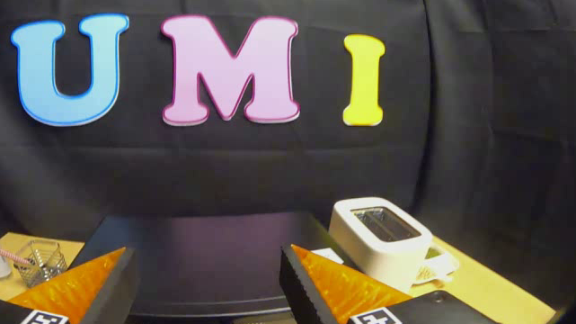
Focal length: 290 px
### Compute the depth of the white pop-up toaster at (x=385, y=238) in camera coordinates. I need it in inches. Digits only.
18.0

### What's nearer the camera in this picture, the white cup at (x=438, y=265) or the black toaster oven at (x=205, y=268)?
black toaster oven

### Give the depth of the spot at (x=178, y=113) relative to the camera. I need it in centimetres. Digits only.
69.1

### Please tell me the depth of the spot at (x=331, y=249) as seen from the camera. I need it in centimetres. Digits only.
34.7

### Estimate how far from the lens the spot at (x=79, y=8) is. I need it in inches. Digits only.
20.6

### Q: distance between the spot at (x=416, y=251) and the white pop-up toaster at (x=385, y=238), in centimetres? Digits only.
6.6

